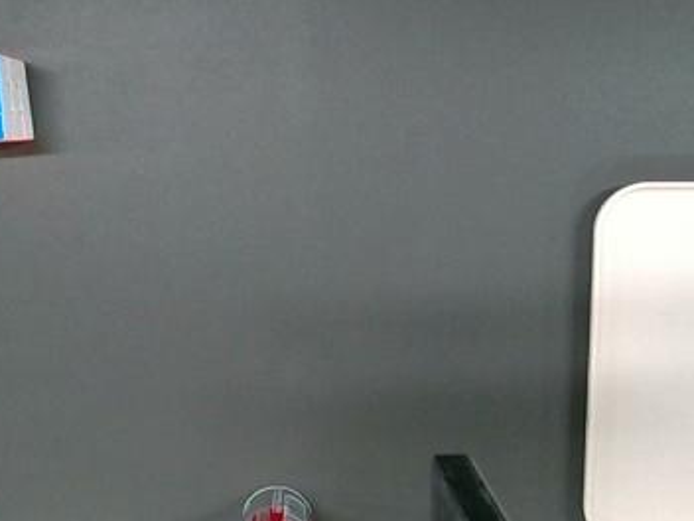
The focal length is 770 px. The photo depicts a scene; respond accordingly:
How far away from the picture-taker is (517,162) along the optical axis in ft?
1.778

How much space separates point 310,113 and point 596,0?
208 mm

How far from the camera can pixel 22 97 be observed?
1.621 feet

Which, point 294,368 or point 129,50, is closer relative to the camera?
point 129,50

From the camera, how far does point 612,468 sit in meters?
0.576

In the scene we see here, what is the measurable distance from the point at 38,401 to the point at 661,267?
0.451 m

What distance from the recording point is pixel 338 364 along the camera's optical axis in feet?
1.813

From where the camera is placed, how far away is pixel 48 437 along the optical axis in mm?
543

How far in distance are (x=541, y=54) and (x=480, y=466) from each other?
0.963ft

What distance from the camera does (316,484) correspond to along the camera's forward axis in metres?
0.564

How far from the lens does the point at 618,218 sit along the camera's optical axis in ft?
1.805

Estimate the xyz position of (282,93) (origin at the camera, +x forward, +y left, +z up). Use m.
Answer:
(0.521, 0.045, 0.115)

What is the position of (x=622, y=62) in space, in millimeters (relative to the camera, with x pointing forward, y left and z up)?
(538, -186, 136)

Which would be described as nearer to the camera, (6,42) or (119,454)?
(6,42)

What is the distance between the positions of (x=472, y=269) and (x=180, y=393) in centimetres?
22.5

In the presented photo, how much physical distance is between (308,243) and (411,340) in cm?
10.0

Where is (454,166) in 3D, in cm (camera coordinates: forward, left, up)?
(53.9, -7.3, 6.6)

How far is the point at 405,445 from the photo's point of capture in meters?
0.565

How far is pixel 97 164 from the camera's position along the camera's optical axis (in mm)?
518

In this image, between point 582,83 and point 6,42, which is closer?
point 6,42

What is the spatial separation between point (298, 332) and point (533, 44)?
256mm
